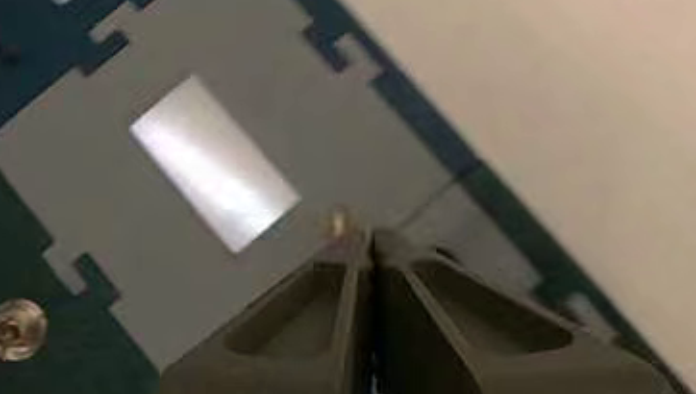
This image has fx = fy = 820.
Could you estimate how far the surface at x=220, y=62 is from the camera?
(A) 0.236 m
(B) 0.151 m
A
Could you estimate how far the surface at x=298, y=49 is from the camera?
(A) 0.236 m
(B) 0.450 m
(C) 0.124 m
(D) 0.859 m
A
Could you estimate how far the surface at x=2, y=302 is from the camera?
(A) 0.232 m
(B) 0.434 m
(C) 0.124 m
A
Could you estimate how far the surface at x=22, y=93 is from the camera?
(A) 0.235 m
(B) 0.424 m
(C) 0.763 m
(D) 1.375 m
A
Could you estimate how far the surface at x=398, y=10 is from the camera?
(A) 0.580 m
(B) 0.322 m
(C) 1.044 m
B
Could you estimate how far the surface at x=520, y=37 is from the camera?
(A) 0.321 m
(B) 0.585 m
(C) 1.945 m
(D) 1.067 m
A
